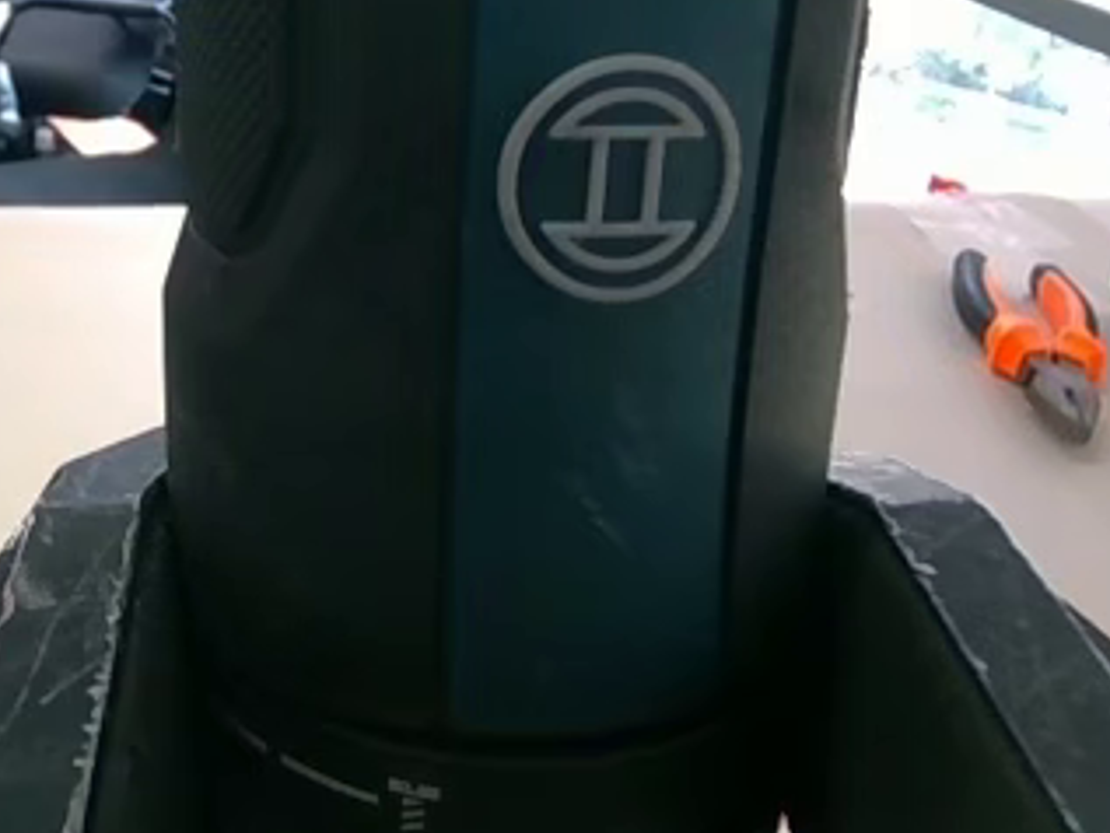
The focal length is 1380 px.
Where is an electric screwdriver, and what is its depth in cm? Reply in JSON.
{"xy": [519, 187], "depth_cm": 6.3}
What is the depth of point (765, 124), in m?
0.064
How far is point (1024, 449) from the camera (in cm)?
52.9
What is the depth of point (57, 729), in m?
0.062
